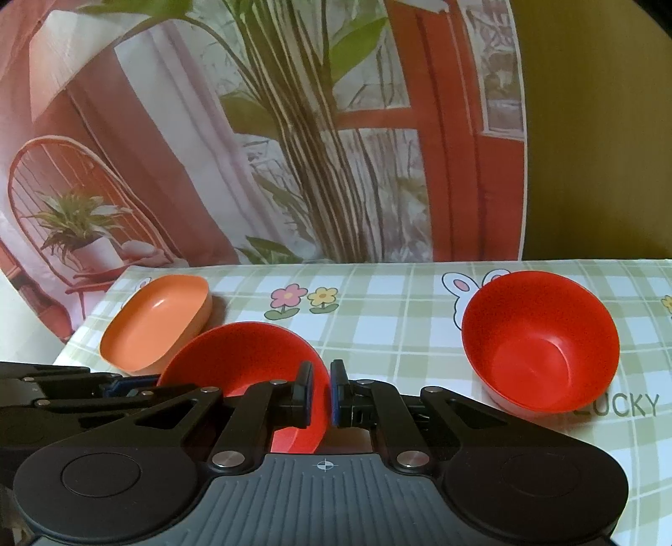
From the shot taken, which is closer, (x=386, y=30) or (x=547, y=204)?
(x=386, y=30)

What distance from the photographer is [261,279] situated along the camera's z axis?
385 millimetres

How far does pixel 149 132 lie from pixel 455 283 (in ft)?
1.310

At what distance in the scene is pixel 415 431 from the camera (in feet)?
0.217

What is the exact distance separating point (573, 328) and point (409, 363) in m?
0.138

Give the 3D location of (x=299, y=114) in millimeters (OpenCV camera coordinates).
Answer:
(-22, -178, 280)

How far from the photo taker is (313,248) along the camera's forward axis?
421 mm

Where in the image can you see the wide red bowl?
(248, 357)

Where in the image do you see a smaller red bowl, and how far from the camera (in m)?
[541, 340], 0.203 m

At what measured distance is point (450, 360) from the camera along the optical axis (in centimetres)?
23.1

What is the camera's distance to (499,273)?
0.950 ft

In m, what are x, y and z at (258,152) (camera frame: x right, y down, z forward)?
(-0.070, -0.156, 0.325)

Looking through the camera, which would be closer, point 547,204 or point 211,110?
point 547,204

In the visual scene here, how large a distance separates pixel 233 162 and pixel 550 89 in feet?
1.159

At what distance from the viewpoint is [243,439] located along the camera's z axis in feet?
0.205

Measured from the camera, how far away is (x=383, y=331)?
273mm

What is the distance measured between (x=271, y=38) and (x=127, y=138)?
0.235m

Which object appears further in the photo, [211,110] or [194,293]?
[194,293]

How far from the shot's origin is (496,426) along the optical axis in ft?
0.212
